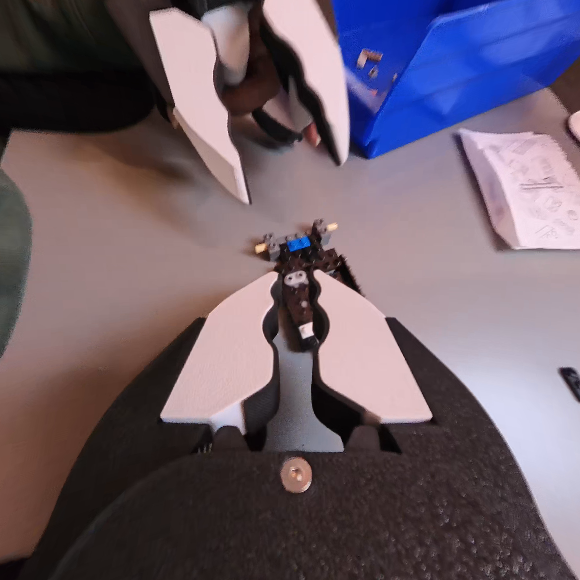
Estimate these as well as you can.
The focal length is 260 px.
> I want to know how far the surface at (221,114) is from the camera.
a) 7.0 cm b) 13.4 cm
b
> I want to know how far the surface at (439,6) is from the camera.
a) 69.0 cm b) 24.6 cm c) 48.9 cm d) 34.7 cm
d
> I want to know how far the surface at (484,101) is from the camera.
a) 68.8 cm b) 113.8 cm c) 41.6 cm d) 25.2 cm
d
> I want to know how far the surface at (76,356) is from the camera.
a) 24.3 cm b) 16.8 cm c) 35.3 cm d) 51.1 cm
b
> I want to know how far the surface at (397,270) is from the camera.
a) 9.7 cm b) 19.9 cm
b
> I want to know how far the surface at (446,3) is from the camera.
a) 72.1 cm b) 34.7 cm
b
